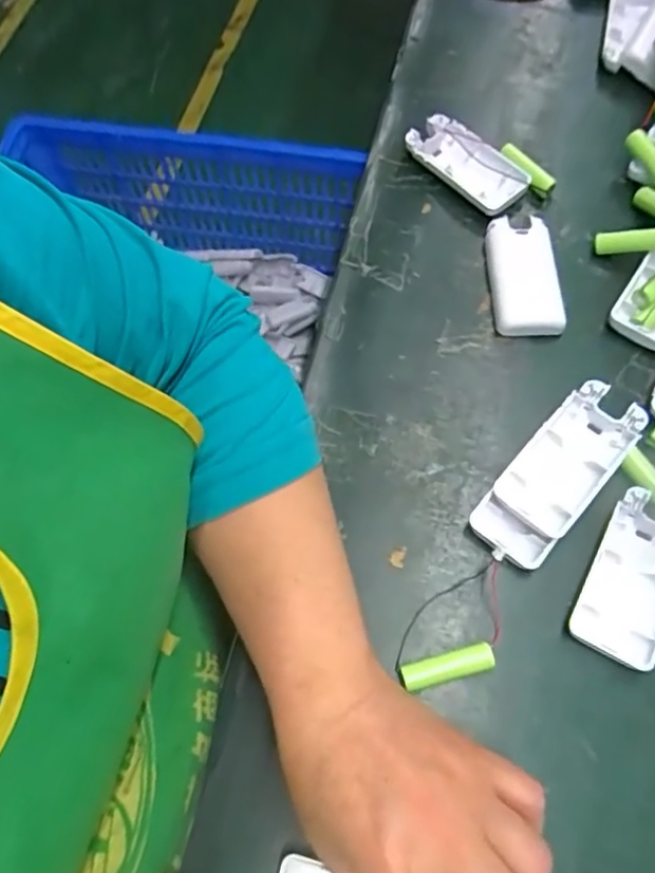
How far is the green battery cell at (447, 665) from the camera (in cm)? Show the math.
Edge pixels: (400, 681), (493, 653)
Actual size ≈ 5.1 cm
Apparent size = √((493 - 400)² + (681 - 653)²) = 97 px
Focal length ≈ 620 px
Distance = focal length · actual size / apparent size = 620 · 5.1 / 97 = 32.6 cm
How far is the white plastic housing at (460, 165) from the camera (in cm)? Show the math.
Edge pixels: (412, 127), (511, 205)
Actual size ≈ 9.2 cm
Apparent size = √((511 - 412)² + (205 - 127)²) = 126 px
Distance = focal length · actual size / apparent size = 620 · 9.2 / 126 = 45.3 cm
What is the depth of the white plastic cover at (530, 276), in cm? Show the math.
Edge pixels: (505, 215), (521, 337)
Actual size ≈ 8.2 cm
Apparent size = √((521 - 505)² + (337 - 215)²) = 123 px
Distance = focal length · actual size / apparent size = 620 · 8.2 / 123 = 41.3 cm
